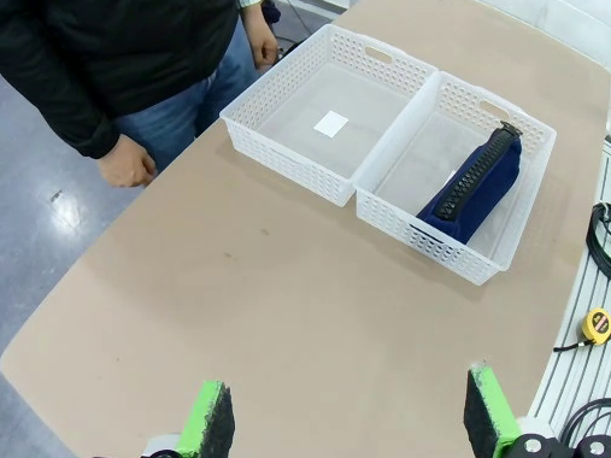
What's the as-the-crow-flies distance from the spot at [352, 113] to the spot at [456, 90] (mm)?
173 millimetres.
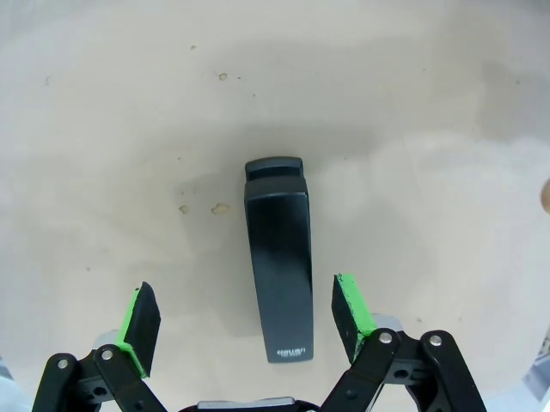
What's the as-the-crow-flies distance from the spot at [92, 361] to the spot at [21, 336] (mm)?
224 millimetres.
